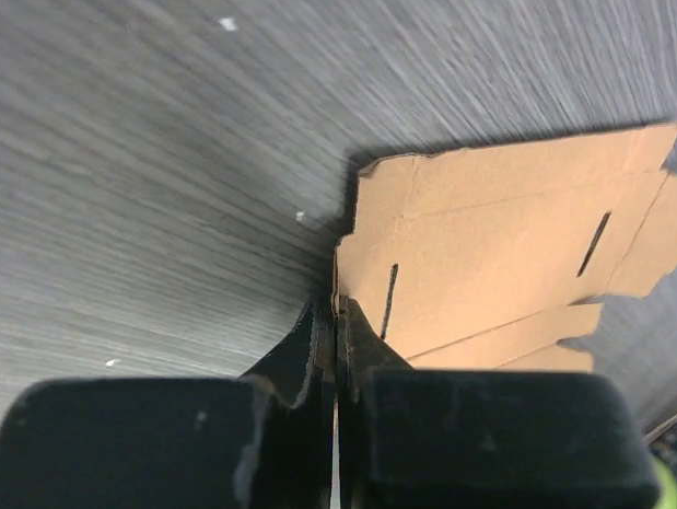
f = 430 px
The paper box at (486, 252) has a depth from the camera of 18 centimeters.
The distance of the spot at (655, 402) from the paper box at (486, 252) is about 45 centimeters.
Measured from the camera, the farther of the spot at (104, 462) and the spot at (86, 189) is the spot at (86, 189).
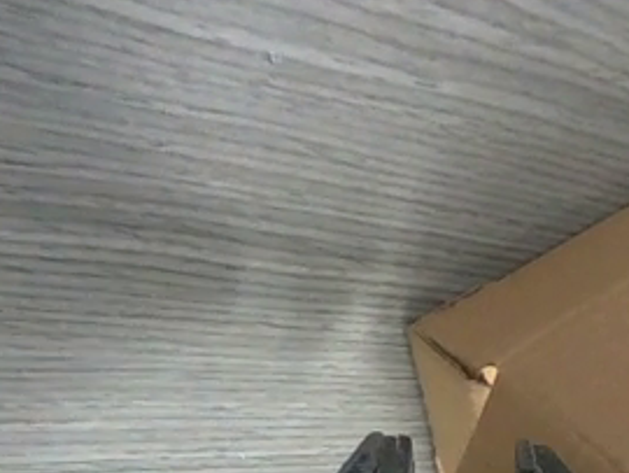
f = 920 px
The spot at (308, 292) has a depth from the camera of 18 centimeters.
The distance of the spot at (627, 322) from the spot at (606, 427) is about 3 centimeters.
